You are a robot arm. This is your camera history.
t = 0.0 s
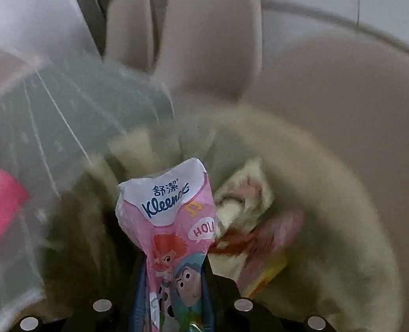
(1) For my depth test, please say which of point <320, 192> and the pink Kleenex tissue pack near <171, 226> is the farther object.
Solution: Point <320, 192>.
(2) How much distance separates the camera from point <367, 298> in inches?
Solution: 3.6 inches.
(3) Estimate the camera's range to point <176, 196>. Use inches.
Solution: 4.8 inches.
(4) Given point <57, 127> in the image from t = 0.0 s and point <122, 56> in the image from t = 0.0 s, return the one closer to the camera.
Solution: Point <57, 127> in the image from t = 0.0 s.
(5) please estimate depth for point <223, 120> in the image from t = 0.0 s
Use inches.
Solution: 7.9 inches.
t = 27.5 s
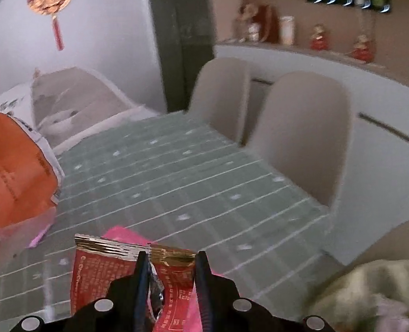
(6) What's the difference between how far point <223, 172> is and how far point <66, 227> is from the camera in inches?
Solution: 4.6 inches.
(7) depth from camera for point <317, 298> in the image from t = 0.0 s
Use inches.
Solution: 4.6 inches.
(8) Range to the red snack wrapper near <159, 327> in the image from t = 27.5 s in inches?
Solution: 3.9 inches.
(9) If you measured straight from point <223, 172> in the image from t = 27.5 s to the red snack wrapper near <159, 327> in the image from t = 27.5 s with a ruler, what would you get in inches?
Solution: 15.0 inches.
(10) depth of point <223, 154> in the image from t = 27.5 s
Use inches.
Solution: 20.9 inches.
